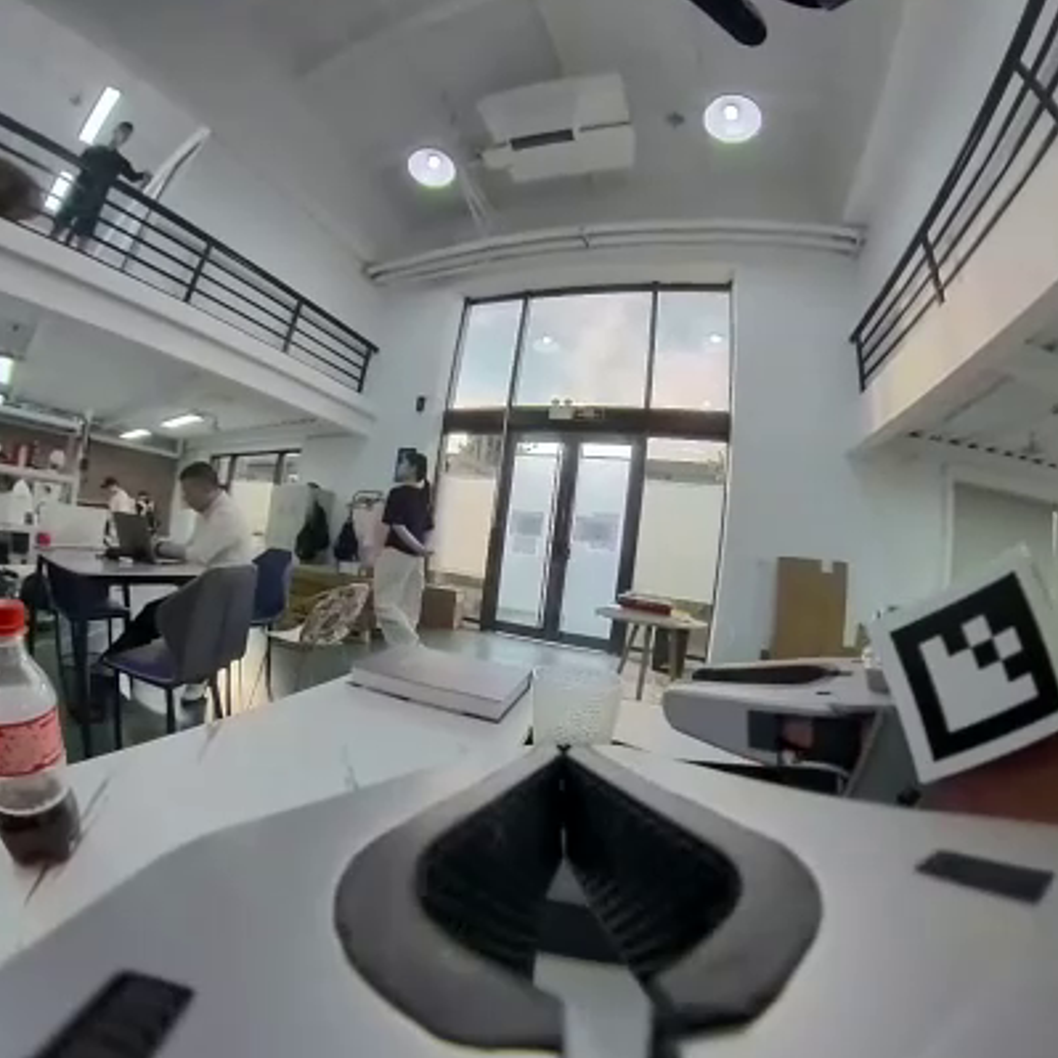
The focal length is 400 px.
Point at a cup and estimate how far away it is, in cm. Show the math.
Location: (576, 701)
Opposite edges: (534, 706), (619, 706)
Size in pixels = 619 - 534 = 85 px
Real size ≈ 7.1 cm
Distance from the camera = focal length * real size / size in pixels = 400 * 7.1 / 85 = 33.4 cm
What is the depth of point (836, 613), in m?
3.190
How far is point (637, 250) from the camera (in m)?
3.974
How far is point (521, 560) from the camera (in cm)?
451.1
